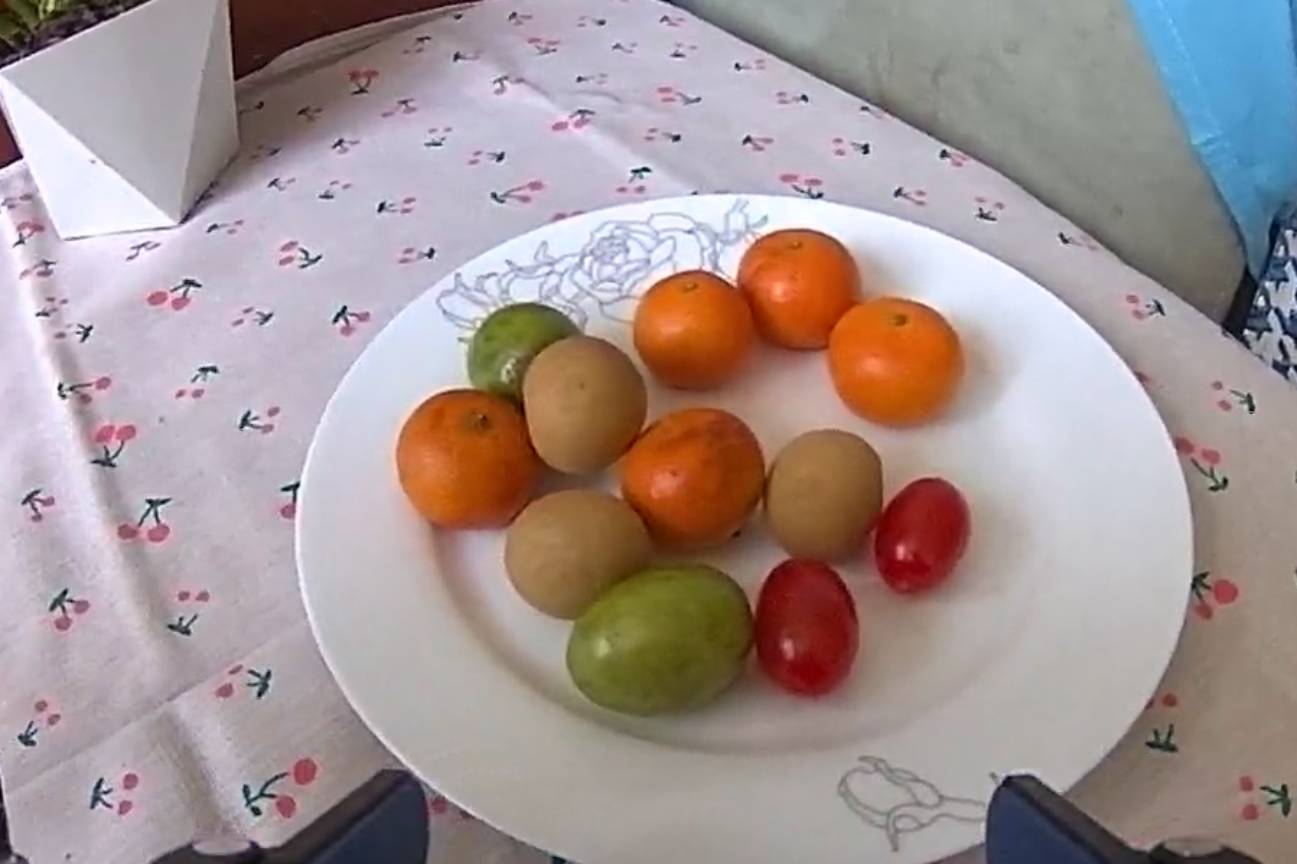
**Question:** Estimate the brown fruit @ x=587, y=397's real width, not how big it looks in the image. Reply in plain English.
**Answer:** 2.6 cm

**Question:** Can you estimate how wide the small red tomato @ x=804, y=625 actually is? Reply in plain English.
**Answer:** roughly 2.0 cm

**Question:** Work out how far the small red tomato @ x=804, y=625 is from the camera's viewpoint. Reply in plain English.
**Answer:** Close to 20.7 cm.

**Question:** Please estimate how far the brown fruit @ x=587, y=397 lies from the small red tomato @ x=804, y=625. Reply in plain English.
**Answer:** About 6.7 cm, straight-line.

